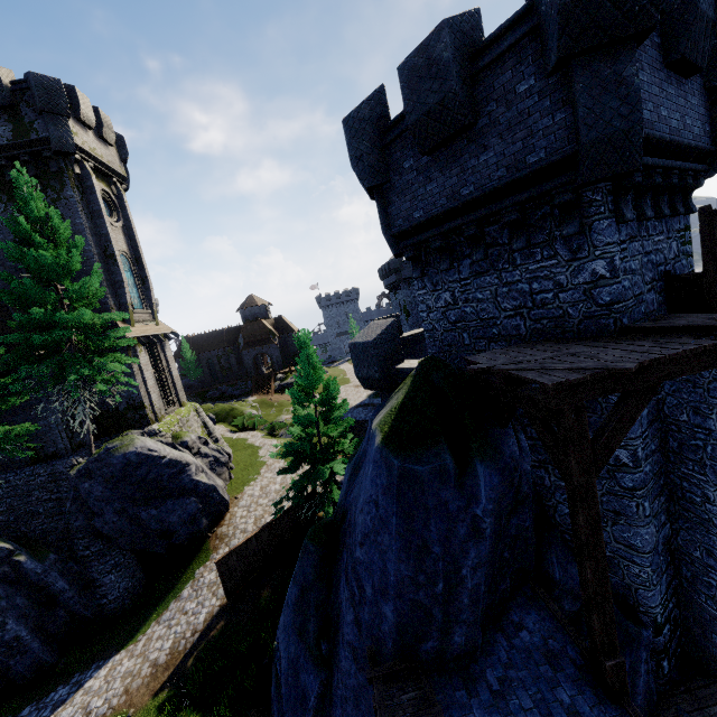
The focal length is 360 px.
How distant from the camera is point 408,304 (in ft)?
152

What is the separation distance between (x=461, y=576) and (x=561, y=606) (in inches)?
138

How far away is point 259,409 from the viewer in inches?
1861

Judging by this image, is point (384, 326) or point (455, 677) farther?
point (384, 326)

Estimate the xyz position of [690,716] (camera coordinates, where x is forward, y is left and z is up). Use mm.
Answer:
(7156, -6631, -7145)

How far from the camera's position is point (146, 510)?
17.8 metres

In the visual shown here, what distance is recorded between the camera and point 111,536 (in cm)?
1781

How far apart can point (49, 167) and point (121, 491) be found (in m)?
18.2

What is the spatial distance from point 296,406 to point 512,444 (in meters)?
13.4

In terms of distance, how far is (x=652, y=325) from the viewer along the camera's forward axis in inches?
236

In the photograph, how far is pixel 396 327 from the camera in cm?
1195

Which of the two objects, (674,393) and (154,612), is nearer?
(674,393)

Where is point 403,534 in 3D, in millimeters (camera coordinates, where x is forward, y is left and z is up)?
(7023, -889, -3457)

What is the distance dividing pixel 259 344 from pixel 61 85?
42.6 metres

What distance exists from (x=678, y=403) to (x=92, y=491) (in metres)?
21.9

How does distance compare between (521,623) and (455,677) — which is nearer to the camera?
(455,677)

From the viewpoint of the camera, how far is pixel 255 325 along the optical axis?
198 ft

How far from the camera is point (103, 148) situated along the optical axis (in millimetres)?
23531

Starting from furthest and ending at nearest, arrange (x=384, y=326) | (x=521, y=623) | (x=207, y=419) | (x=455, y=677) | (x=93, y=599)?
(x=207, y=419) → (x=93, y=599) → (x=384, y=326) → (x=521, y=623) → (x=455, y=677)

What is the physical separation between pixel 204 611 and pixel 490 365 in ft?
56.9

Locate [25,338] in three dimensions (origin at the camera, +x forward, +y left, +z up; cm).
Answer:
(1463, 1360, 80)

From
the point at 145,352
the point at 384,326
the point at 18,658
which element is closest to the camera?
the point at 384,326

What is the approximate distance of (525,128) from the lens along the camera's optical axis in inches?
252
